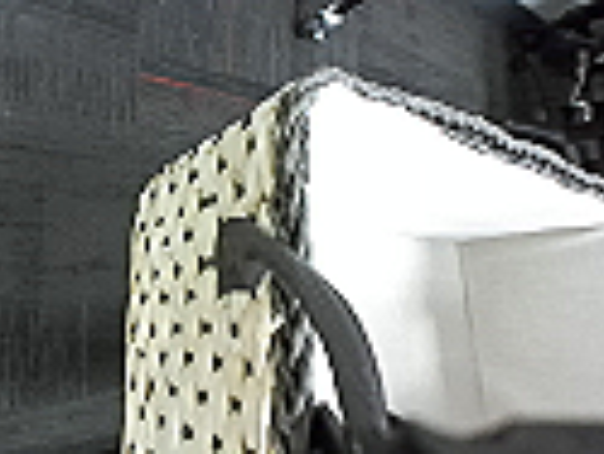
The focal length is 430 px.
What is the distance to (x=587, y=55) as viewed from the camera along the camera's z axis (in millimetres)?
2099

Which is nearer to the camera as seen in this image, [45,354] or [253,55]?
[45,354]

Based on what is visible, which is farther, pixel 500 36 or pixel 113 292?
pixel 500 36

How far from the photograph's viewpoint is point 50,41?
70.0 centimetres

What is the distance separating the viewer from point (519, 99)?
1940mm

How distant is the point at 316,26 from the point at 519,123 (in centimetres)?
120.5

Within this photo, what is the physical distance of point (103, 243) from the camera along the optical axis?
2.349ft

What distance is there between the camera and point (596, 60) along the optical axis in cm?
207.1

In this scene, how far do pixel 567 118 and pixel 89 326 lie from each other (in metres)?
2.01

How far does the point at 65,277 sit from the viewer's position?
0.67 m

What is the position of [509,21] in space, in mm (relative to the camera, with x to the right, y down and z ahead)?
(824, -821, 1837)

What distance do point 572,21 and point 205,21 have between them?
1343 millimetres

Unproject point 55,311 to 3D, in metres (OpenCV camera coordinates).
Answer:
(-0.392, 0.135, 0.652)

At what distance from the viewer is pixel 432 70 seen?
1490 mm

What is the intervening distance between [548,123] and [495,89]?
28.0 cm

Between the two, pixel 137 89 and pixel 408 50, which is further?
pixel 408 50

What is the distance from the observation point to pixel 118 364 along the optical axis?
2.310ft

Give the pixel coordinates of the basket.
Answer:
(215,321)
